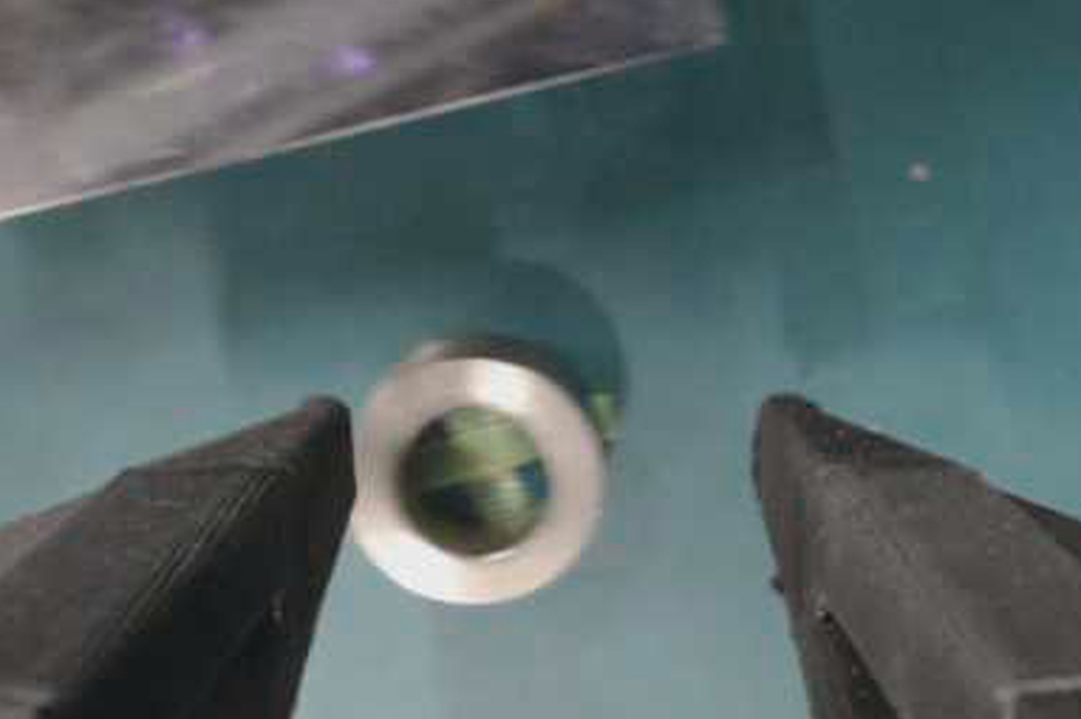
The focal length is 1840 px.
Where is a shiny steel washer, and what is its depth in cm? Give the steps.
Location: (488, 375)
Edge pixels: (479, 343), (479, 604)
Size in pixels = 604 − 343 = 261 px
True size ≈ 2.7 cm
Depth = focal length × true size / size in pixels = 1840 × 2.7 / 261 = 19.0 cm
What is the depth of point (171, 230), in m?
0.18
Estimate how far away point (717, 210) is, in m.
0.18
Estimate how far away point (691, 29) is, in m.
0.15
